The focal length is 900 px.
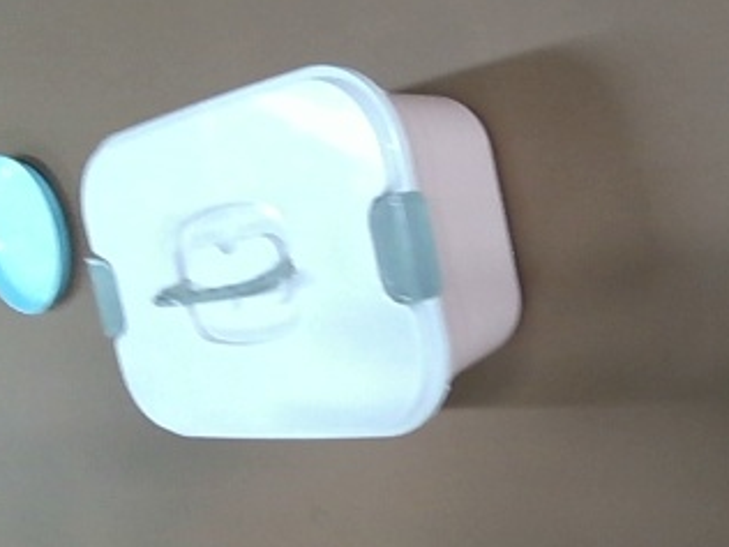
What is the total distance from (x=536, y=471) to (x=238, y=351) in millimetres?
245

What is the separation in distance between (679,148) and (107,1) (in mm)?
610

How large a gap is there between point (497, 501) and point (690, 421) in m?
0.193

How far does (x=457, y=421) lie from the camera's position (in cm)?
73.0

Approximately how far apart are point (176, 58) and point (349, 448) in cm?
39.8

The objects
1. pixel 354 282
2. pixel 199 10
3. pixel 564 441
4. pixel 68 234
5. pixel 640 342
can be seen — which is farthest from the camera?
pixel 68 234

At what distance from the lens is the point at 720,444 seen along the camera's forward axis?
578 mm

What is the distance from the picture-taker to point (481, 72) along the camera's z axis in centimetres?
65.2

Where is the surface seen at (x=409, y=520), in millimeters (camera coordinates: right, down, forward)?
(41, 219, 788)

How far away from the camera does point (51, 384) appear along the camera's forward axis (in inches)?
45.34

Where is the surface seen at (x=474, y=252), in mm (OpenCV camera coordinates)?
(75, -14, 600)

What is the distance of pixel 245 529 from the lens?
0.950 metres

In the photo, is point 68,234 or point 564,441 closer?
point 564,441

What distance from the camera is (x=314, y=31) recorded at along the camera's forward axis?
0.751 metres

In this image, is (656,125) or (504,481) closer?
(656,125)

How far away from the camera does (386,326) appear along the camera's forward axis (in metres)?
0.552

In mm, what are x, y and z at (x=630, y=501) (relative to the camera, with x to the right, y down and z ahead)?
(196, 169, 634)

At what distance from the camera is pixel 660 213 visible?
577 millimetres

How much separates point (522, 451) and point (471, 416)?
0.052 metres

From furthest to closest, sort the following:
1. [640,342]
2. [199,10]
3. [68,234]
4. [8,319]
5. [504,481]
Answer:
[8,319]
[68,234]
[199,10]
[504,481]
[640,342]

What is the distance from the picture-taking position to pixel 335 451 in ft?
2.739

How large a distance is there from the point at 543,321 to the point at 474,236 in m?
0.100

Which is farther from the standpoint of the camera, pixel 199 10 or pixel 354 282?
pixel 199 10
